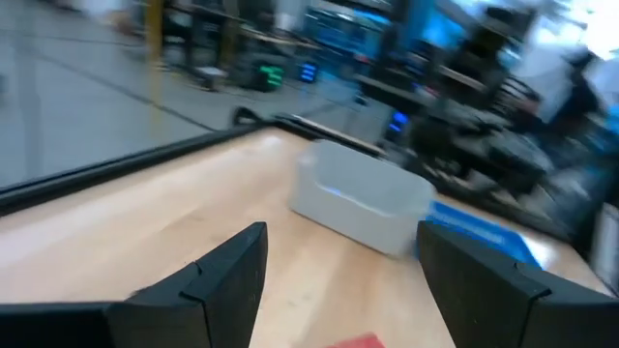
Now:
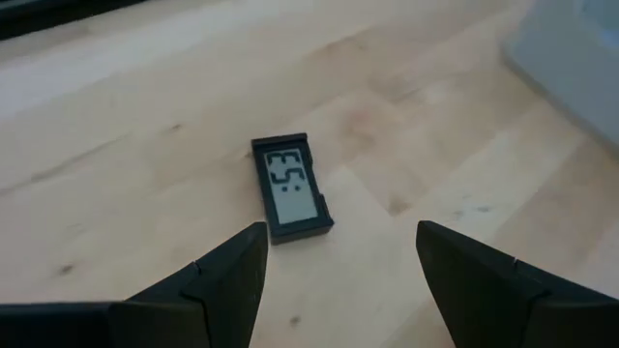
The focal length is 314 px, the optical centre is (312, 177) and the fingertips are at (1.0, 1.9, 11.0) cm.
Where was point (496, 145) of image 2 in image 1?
[302, 256]
